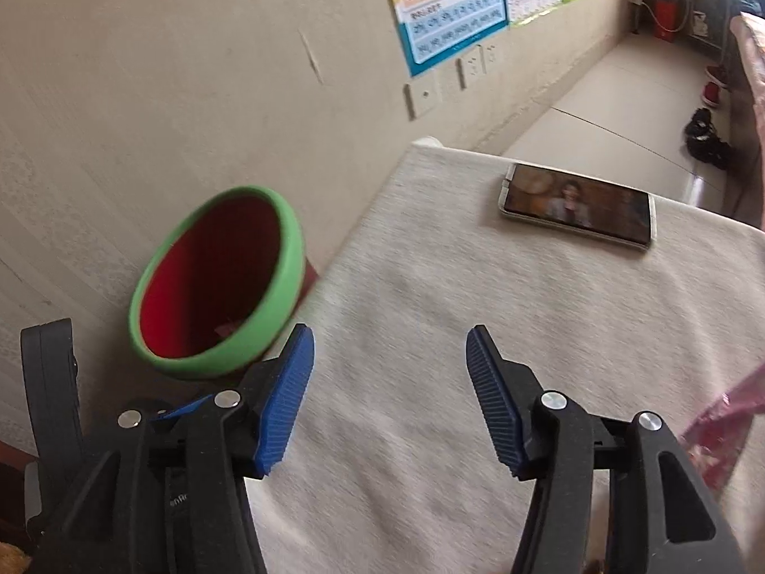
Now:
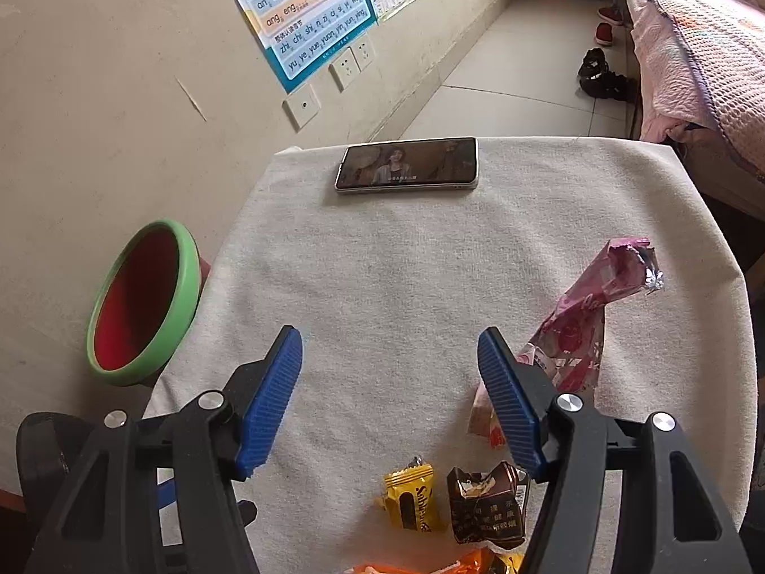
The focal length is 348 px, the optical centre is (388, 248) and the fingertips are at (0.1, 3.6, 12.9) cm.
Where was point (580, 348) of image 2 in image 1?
[720, 448]
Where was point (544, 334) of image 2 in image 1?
[694, 429]
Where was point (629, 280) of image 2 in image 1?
out of view
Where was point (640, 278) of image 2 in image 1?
out of view
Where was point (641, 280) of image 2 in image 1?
out of view
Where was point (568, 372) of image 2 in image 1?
[705, 469]
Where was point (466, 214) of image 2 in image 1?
[640, 280]
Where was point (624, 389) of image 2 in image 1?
[733, 488]
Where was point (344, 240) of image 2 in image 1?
[507, 275]
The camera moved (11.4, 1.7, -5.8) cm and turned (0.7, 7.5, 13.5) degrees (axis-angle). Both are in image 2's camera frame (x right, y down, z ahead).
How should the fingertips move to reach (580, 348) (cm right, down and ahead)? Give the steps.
Same point in image 1: (720, 448)
Lens distortion: too large to triangulate
Depth by eye ≈ 21.9 cm
Right of the camera ≈ 14.0 cm
Down from the camera ≈ 7.3 cm
Offset = (right, down, depth) − fingertips = (14.0, 7.3, 21.9) − (0.1, 3.6, 12.9) = (13.9, 3.7, 9.0) cm
If I closed now, would that point be between the fingertips? no
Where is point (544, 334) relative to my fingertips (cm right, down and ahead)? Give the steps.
Same point in image 1: (694, 429)
Lens distortion: too large to triangulate
Depth by eye ≈ 24.1 cm
Right of the camera ≈ 11.9 cm
Down from the camera ≈ 6.6 cm
Offset = (right, down, depth) − fingertips = (11.9, 6.6, 24.1) − (0.1, 3.6, 12.9) = (11.8, 3.0, 11.2) cm
If I closed now, would that point be between the fingertips? no
